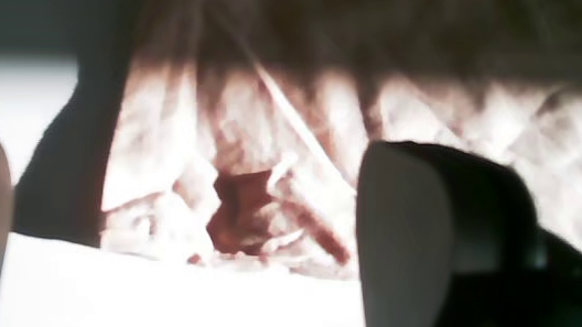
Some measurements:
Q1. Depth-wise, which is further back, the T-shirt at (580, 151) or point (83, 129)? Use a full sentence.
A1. Of the T-shirt at (580, 151) and point (83, 129), the one with the larger depth is the T-shirt at (580, 151).

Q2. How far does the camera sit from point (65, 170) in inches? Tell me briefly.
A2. Looking through the camera, point (65, 170) is about 8 in away.

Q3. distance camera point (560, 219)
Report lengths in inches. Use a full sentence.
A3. From the viewpoint of this photo, point (560, 219) is 9 in away.

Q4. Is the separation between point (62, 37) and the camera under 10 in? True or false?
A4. true

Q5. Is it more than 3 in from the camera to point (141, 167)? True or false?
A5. true

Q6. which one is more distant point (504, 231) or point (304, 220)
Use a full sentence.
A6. Between point (504, 231) and point (304, 220), the more distant from the lens is point (304, 220).

